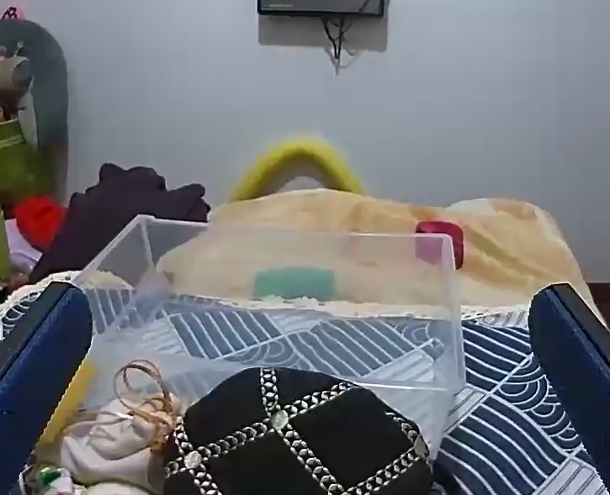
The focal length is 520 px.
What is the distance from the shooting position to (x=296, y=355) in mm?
382

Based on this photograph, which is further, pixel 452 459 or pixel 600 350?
pixel 452 459

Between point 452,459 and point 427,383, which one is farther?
point 452,459

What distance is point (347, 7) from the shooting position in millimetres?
1438

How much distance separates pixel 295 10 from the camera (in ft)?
4.801

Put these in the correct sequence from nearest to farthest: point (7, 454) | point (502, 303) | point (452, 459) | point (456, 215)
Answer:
point (7, 454) < point (452, 459) < point (502, 303) < point (456, 215)

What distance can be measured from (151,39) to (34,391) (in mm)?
1777

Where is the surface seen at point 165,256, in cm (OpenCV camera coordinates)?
(-11.8, 1.0, 43.4)

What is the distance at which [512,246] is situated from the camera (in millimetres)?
859

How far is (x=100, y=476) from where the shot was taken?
9.71 inches

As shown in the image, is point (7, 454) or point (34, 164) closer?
point (7, 454)

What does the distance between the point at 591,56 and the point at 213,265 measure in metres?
1.547

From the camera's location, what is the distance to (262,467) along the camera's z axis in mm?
220

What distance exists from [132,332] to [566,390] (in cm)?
36.7

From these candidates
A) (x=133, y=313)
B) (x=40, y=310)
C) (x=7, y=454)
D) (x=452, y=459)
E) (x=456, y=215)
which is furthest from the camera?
(x=456, y=215)

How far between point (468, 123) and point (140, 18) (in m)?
1.169

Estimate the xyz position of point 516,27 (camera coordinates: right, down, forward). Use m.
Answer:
(0.673, -0.670, 1.438)

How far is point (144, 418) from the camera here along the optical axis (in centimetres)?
25.9

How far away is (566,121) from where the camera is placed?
1531 millimetres

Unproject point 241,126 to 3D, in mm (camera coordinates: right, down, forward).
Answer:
(-217, -404, 1712)

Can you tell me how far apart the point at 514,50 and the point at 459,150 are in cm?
37.2

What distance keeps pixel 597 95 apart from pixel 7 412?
1.804 metres

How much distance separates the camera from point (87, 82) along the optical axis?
5.680 ft
